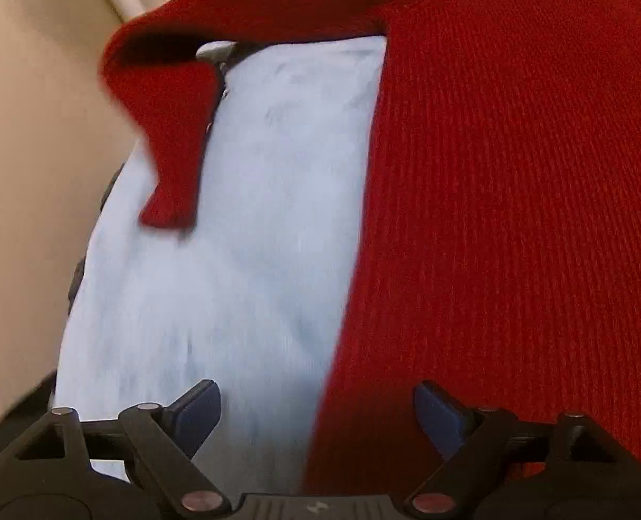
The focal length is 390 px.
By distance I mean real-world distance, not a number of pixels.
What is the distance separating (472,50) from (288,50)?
159mm

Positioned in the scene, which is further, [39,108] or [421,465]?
[39,108]

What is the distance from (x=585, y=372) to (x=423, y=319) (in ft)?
0.250

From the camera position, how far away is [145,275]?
227mm

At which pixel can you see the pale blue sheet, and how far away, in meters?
(237,235), 0.223 meters

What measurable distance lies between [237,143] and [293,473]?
0.213m

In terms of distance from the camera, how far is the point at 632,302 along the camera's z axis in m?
0.136

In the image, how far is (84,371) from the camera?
0.671 feet

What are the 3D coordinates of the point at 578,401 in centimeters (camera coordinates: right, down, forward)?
(10.6, 5.5, 12.9)

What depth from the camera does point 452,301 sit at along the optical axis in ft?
0.536

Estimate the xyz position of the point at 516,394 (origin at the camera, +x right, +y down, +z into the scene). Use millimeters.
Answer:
(79, 53, 138)

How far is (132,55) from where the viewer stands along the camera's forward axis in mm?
241

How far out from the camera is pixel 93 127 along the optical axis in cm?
72.7

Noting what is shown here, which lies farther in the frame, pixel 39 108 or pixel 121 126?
pixel 121 126

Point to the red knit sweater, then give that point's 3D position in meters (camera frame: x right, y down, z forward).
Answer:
(543, 235), at (0.105, -0.014, 0.165)

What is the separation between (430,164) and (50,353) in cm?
74.3

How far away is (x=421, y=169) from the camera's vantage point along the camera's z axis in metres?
0.201

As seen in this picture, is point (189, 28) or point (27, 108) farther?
point (27, 108)

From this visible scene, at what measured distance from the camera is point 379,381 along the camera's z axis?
0.155 m
